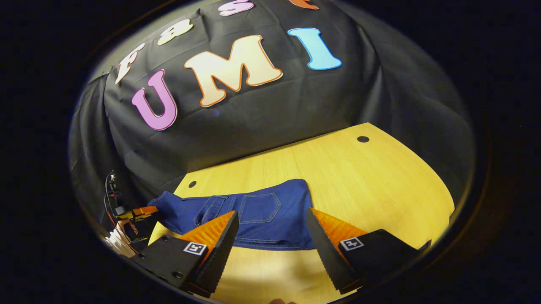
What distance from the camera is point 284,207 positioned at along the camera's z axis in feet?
1.106

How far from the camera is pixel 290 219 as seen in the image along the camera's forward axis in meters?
0.298

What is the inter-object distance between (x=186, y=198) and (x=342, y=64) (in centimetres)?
104.6

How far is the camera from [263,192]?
1.337 ft

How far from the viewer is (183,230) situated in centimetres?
32.9

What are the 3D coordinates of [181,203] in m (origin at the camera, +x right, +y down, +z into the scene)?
(-0.383, 0.235, 0.452)

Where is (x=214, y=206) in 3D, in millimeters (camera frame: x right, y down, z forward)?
(-189, 198, 401)

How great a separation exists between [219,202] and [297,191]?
0.262m

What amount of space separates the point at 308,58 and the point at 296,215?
2.358 ft

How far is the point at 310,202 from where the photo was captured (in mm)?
329

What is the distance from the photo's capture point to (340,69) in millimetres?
499

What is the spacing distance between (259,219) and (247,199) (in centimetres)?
9.7

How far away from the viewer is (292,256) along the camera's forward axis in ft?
0.710

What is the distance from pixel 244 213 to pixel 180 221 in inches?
10.95

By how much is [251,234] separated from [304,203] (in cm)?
16.4

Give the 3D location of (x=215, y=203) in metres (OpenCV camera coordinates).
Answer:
(-0.191, 0.189, 0.412)

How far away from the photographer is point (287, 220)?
0.297m

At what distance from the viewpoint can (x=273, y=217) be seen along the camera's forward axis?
1.043 ft
